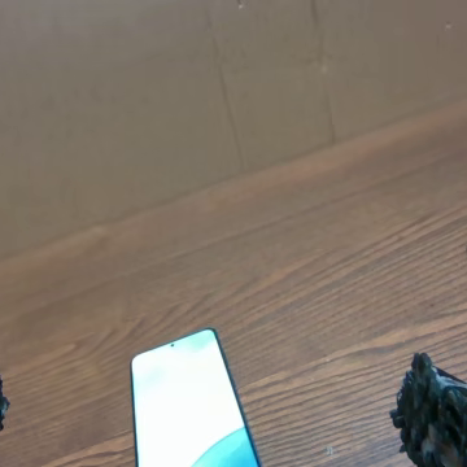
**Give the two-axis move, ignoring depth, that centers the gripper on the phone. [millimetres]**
left by 13 millimetres; down by 164 millimetres

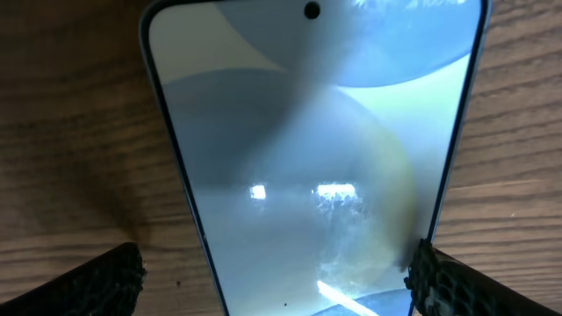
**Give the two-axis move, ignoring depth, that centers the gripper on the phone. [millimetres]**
right by 8 millimetres; up by 57 millimetres

